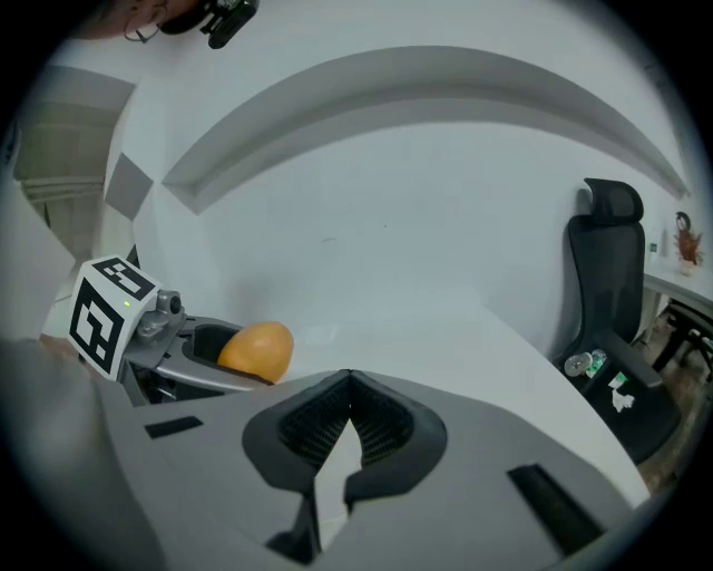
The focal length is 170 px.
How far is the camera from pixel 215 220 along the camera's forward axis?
0.529m

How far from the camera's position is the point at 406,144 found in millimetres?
373

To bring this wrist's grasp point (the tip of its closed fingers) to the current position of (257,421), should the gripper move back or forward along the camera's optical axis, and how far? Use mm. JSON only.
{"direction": "back", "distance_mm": 58}

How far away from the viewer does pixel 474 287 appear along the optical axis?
451 millimetres

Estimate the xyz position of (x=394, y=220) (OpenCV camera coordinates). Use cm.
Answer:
(10.5, -17.7, 43.8)

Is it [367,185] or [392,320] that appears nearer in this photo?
[367,185]

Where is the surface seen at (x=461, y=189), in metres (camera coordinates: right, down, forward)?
(0.290, -0.264, 0.383)

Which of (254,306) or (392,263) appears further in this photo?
(254,306)

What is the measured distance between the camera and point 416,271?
46.7cm

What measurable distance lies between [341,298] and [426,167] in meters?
0.453

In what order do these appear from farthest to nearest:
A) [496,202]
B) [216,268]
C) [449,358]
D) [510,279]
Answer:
[216,268]
[510,279]
[496,202]
[449,358]

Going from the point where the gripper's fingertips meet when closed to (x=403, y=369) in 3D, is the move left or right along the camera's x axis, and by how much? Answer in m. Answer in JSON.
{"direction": "right", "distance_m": 0.100}

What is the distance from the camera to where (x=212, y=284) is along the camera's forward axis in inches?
24.06

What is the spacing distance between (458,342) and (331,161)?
0.575 metres

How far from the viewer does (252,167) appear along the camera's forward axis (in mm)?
452

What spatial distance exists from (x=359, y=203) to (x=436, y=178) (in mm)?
223

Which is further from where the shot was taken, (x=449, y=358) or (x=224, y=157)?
(x=224, y=157)

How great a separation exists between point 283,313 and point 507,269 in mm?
766

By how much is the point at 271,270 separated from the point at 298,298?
135 millimetres

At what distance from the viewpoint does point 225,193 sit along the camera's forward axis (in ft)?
1.619

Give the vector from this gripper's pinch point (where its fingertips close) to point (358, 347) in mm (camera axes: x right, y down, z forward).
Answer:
(11, 104, 304)

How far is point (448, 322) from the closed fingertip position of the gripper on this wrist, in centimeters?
40.4

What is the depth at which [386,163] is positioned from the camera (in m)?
0.398

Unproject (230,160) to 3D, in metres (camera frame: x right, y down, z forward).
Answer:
(-0.471, -0.467, 0.454)

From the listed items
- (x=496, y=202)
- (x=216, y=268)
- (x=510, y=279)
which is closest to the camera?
(x=496, y=202)

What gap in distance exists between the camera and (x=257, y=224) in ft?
1.658

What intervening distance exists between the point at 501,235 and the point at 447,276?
21.1cm
